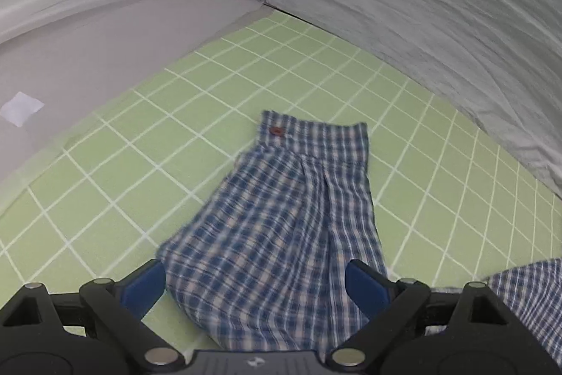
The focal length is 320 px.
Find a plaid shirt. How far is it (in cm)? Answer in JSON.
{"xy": [256, 268], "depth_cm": 19.7}
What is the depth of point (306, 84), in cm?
32.5
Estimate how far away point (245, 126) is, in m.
0.279
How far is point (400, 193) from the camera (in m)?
0.256
